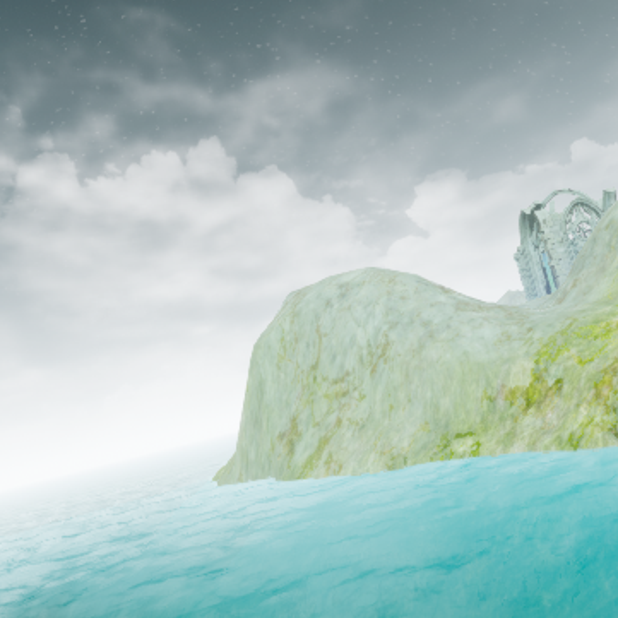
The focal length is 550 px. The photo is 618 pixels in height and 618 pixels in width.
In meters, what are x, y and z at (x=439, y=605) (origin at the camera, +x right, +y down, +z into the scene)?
(2.88, 6.59, 11.30)

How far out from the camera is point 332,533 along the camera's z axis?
15.1 metres

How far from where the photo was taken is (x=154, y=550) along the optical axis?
2498 centimetres

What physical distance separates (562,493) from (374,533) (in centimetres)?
528

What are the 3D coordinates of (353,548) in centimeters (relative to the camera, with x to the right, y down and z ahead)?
(121, 644, 1402)

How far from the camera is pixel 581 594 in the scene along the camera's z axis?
920 centimetres

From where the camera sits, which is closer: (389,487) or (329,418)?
(389,487)

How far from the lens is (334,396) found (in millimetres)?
21413

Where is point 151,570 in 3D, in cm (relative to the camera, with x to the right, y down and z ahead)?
(-631, 1077, 2232)

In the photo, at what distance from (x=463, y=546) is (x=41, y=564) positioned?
2921 centimetres

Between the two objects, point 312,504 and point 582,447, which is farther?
point 312,504

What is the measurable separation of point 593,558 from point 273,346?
17.7 meters

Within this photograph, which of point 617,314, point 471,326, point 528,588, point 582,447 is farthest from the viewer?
point 471,326

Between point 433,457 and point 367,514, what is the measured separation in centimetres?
256

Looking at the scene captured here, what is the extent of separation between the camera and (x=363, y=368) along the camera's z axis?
20850mm

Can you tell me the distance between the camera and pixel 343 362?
22030mm

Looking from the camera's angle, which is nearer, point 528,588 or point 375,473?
point 528,588

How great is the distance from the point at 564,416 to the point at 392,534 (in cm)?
538

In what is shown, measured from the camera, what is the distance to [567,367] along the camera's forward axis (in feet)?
45.4

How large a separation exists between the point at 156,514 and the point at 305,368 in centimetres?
2392

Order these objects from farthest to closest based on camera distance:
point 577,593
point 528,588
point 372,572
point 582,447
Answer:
point 372,572, point 582,447, point 528,588, point 577,593

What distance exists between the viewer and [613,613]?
8457mm

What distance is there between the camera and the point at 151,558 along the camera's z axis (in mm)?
24087
